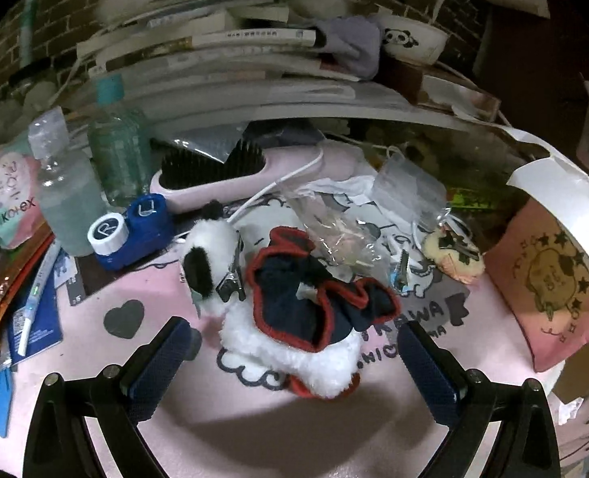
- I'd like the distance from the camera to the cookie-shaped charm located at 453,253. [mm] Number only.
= 175
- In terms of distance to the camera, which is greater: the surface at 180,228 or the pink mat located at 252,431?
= surface at 180,228
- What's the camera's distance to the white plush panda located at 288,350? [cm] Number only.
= 9.8
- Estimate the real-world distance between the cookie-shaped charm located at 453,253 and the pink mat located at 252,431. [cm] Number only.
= 19.2
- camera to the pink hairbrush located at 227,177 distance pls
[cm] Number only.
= 18.1
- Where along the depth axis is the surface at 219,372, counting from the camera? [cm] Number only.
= 11.2
